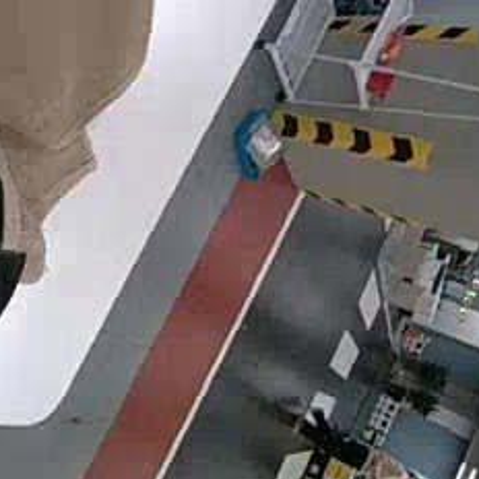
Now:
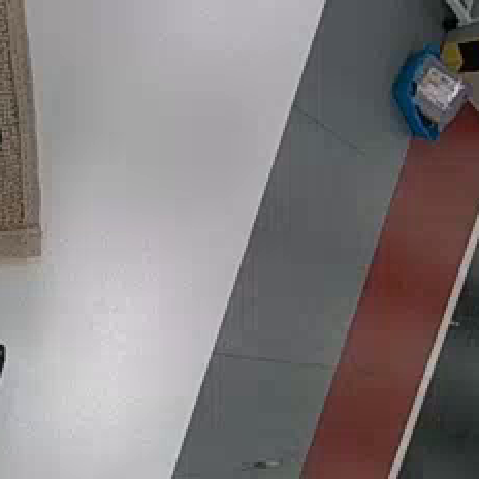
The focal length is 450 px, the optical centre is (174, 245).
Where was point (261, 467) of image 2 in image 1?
[76, 422]
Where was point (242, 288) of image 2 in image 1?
hidden
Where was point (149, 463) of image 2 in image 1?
[98, 308]
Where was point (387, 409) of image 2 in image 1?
[180, 390]
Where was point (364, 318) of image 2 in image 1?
[179, 311]
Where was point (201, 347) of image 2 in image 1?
[135, 251]
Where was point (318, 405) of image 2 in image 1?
[130, 377]
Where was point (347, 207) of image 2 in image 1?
[185, 217]
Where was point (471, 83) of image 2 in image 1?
[286, 145]
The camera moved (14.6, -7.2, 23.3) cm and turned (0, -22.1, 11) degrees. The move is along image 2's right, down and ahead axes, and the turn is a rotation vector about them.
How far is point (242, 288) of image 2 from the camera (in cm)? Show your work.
Match in image 1: hidden, so can't triangulate
Depth by eye: about 144.3 cm
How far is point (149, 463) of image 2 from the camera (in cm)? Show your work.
Match in image 1: (98, 308)
Lens distortion: small
Without the rotation = (98, 308) rotated by (0, 22.1, -11) degrees = (287, 306)
Shift in y = 306 - 463 = -157 px
Pixels from centre = 306 - 245 = 61 px
Depth = (focal length * move down - pixels from centre * move ahead) / shift = (450 * (-7.2) - 61 * 23.3) / (-157) = (-3240 - 1421.3) / (-157) = -4661.3 / (-157) = 29.7 cm
